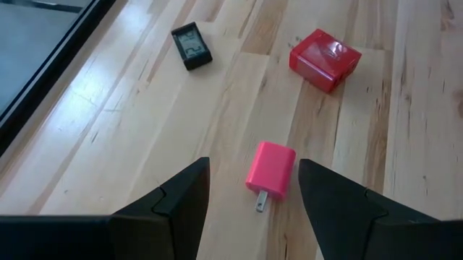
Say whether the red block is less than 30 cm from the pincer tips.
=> Yep
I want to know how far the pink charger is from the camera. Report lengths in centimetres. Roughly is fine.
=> 19 cm
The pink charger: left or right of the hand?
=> Right
